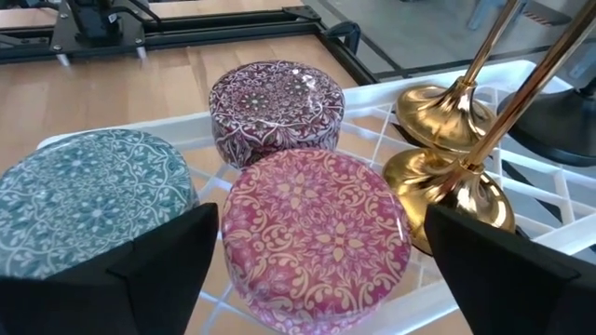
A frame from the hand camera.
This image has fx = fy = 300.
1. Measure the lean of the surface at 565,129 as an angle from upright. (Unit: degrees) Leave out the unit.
64
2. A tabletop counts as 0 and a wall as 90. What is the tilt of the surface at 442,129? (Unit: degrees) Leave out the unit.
24
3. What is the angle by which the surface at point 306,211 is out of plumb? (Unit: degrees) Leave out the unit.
84
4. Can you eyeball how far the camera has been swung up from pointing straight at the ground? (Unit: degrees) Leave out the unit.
41
